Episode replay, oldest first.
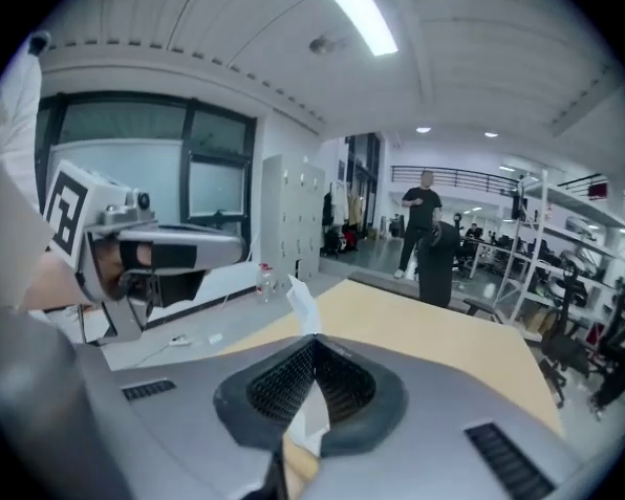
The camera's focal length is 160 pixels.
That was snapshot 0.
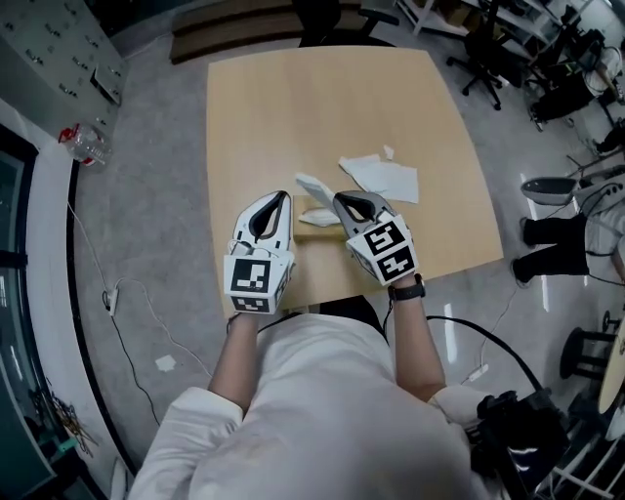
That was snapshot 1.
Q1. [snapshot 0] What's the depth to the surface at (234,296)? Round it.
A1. The surface at (234,296) lies at roughly 6 ft from the camera.

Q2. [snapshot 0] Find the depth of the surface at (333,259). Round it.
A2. By my estimate, the surface at (333,259) is 10 ft from the camera.

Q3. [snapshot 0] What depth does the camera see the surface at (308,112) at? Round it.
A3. The surface at (308,112) is at a depth of 7 ft.

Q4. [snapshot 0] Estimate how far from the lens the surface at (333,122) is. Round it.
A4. The surface at (333,122) sits 8 ft from the camera.

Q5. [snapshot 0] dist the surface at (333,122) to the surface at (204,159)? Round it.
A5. In the real scene, the surface at (333,122) and the surface at (204,159) are separated by 7 ft, point to point.

